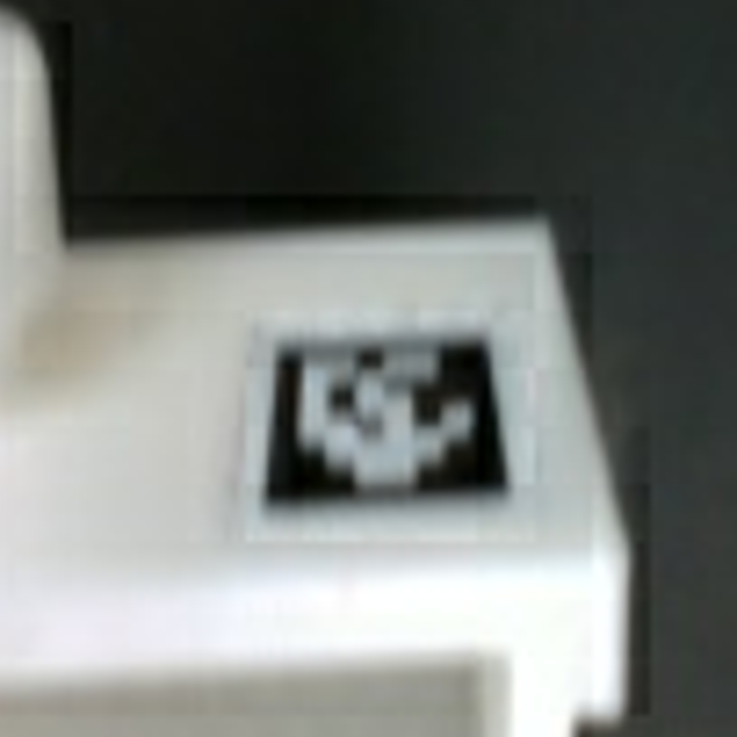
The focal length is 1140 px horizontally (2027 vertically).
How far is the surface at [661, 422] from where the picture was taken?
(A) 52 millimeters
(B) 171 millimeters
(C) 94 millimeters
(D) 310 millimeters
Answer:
B
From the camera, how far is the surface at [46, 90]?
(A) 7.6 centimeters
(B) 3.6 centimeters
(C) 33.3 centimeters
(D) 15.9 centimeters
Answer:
D
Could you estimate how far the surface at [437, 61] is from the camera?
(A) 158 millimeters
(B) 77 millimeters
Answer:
A
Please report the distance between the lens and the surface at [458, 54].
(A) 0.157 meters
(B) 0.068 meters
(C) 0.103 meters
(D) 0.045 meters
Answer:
A
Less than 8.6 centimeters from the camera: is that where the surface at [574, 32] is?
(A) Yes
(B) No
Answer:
B
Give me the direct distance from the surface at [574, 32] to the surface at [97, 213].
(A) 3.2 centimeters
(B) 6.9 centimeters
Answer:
B
